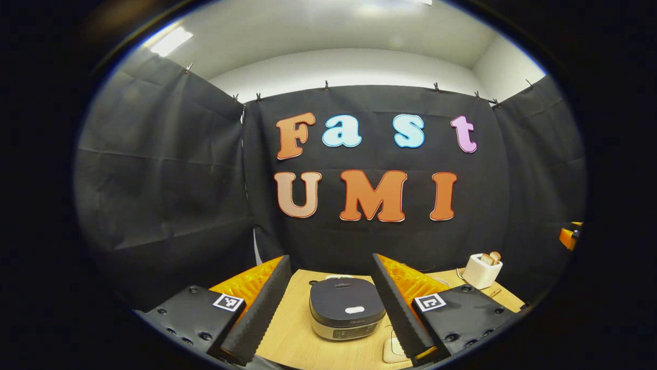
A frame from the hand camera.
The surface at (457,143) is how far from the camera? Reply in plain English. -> Maybe 81.3 cm.
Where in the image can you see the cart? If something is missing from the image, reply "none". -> none
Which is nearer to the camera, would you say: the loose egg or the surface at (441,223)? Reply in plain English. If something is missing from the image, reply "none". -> none
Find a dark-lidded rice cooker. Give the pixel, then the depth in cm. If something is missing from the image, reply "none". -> (346,312), 31.8 cm
